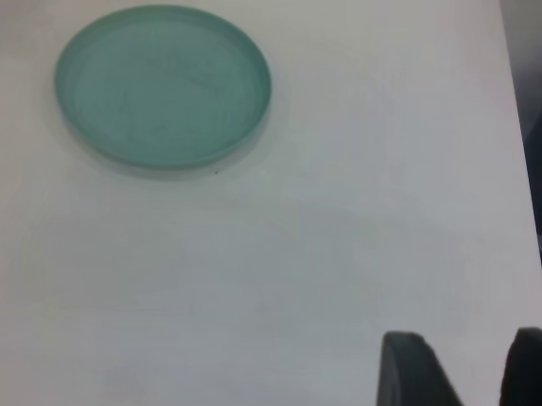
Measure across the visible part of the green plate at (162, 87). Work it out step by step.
Physical size ~ 20.7 cm
Opposite edges: (55, 86), (271, 86)
Apparent size = 271 - 55 = 216 px
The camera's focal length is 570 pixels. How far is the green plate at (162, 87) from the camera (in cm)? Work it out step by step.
Depth = focal length * physical size / apparent size = 570 * 20.7 / 216 = 54.6 cm
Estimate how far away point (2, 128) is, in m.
0.534
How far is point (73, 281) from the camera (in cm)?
46.2
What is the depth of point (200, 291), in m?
0.466
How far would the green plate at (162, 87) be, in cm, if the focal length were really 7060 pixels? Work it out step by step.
Depth = focal length * physical size / apparent size = 7060 * 20.7 / 216 = 676.6 cm
